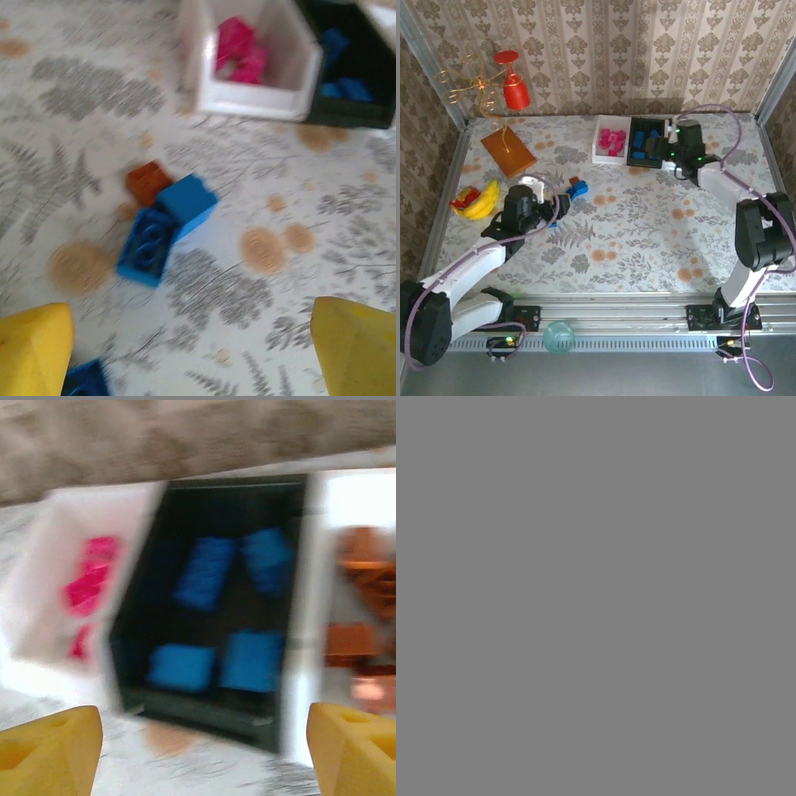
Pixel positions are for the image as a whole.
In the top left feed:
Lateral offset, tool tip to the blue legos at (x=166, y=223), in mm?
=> Approximately 16 mm to the left.
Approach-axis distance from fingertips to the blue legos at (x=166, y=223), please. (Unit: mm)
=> 132 mm along the approach axis.
